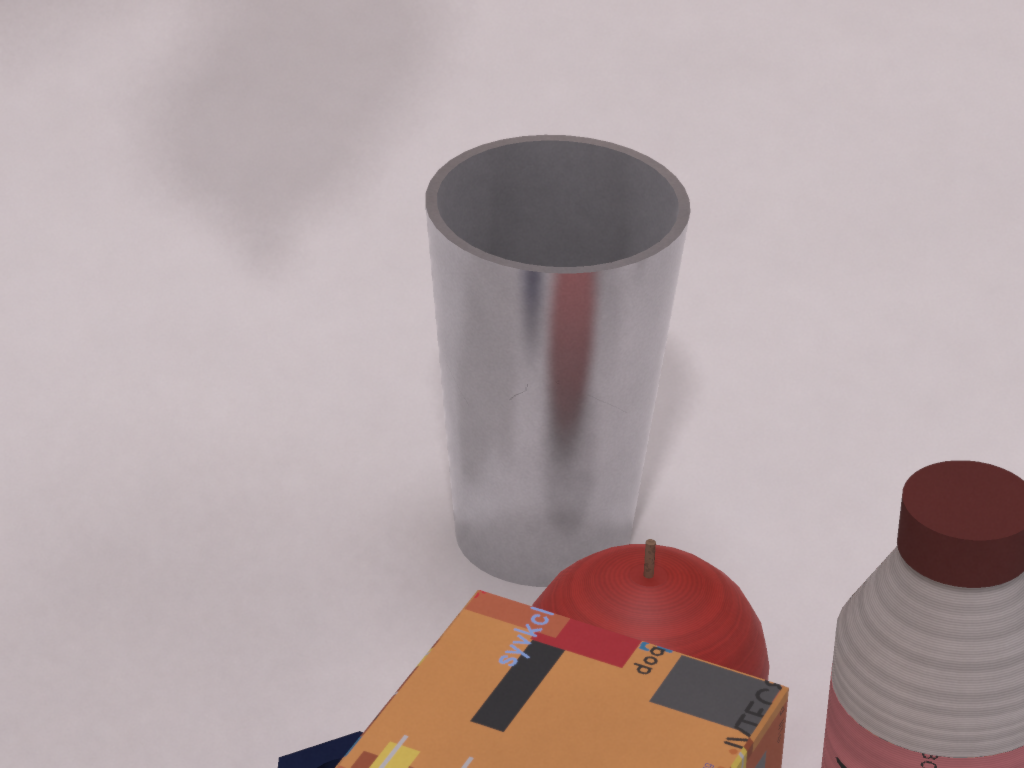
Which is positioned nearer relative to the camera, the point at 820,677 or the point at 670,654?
the point at 670,654

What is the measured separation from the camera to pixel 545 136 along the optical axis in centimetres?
96.4

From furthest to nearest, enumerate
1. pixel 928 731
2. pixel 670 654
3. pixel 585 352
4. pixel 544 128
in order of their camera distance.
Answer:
pixel 544 128 → pixel 585 352 → pixel 928 731 → pixel 670 654

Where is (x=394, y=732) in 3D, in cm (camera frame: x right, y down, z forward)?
(-2.2, 6.4, 66.9)

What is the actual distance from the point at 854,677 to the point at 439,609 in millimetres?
185

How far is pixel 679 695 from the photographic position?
680 millimetres

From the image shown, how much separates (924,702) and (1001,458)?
0.24 m

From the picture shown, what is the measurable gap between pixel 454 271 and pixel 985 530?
0.19 m

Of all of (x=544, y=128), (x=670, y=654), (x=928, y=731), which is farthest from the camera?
(x=544, y=128)

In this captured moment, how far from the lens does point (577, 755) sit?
2.182 feet

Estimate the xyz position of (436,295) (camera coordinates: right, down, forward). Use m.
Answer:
(-0.020, -0.023, 0.942)

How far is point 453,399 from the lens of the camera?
0.95m

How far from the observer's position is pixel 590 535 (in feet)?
3.18

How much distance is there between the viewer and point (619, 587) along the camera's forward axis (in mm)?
884

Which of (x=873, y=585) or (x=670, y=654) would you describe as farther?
(x=873, y=585)

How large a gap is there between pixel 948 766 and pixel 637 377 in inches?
6.83

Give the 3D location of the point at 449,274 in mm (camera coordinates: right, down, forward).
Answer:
(-16, -28, 927)

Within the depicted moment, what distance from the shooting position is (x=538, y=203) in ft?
3.19

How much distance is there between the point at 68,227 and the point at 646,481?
0.22 metres

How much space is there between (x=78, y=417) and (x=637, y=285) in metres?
0.20

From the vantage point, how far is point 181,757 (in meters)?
0.91

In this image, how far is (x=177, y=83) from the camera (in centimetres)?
119.6

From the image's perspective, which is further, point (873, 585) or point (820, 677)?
point (820, 677)
